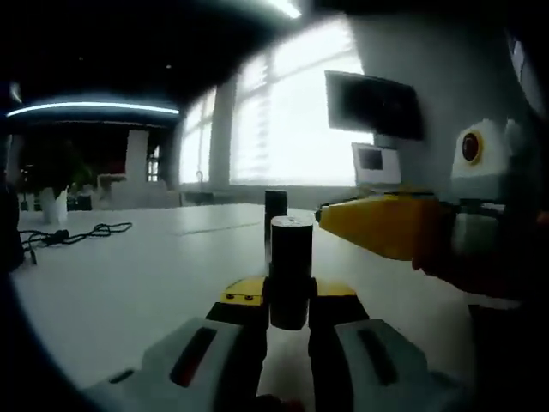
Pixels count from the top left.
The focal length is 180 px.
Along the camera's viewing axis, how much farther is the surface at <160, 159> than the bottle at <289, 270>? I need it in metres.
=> ~4.175 m
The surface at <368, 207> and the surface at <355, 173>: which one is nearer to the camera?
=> the surface at <368, 207>
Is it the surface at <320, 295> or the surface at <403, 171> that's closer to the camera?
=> the surface at <320, 295>
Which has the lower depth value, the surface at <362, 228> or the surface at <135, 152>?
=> the surface at <362, 228>
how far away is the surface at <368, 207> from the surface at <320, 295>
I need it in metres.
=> ~0.053 m
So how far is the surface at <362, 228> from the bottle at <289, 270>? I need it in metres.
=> ~0.050 m
